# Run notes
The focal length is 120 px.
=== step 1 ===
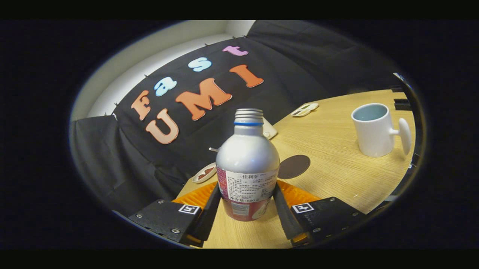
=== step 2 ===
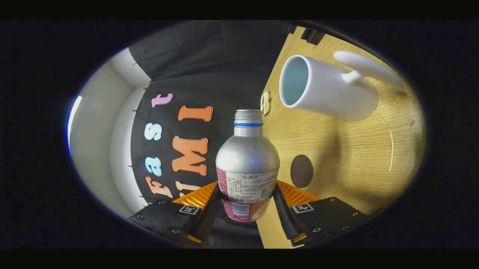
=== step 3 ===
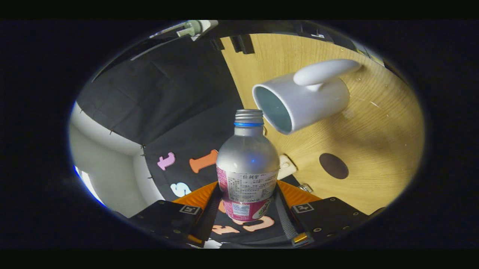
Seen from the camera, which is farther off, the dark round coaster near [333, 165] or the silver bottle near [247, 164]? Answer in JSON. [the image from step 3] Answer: {"estimate": "dark round coaster"}
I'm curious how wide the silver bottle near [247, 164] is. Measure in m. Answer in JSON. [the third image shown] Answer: {"estimate_m": 0.059}
